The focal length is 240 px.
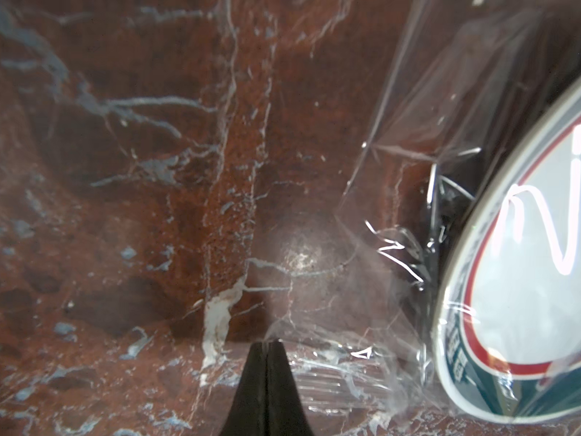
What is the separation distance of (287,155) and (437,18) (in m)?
0.058

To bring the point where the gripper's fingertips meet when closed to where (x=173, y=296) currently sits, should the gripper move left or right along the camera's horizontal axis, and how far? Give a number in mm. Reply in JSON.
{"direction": "left", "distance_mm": 34}

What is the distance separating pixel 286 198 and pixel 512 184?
0.244ft

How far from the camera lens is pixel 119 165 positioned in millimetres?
67

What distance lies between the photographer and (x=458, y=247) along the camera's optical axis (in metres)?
0.088

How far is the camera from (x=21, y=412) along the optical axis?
0.087 metres

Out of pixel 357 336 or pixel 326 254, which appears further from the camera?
pixel 357 336

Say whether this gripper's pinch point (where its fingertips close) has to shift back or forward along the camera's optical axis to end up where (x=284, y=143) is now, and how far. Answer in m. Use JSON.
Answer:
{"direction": "back", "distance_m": 0.017}

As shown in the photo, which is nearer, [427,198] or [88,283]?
[88,283]

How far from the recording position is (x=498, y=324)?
0.131 metres

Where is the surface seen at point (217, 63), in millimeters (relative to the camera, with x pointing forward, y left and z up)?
(66, 20, 40)

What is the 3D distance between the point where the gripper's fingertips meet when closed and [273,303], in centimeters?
1.8

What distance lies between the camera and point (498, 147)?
9.9 cm

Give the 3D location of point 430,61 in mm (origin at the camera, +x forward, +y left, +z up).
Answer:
(81, -44, 46)

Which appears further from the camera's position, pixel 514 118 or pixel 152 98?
pixel 514 118

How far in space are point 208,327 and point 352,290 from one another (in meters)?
0.062

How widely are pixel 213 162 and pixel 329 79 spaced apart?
0.042 m

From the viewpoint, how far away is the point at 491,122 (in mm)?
95

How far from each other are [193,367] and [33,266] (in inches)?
2.68

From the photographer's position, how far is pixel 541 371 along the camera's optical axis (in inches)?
5.99

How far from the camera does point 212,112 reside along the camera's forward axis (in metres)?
0.069

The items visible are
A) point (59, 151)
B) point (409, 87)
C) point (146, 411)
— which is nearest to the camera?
point (59, 151)

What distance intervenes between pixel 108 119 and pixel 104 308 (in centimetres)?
6.1

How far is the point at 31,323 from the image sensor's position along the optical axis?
0.076 meters

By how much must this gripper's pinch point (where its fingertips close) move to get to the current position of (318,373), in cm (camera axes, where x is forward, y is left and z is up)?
(2.6, -2.3, -2.1)

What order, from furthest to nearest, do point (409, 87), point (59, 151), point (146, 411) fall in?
point (146, 411) > point (409, 87) > point (59, 151)

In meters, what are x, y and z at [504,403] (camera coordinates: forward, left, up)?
(0.142, -0.112, -0.092)
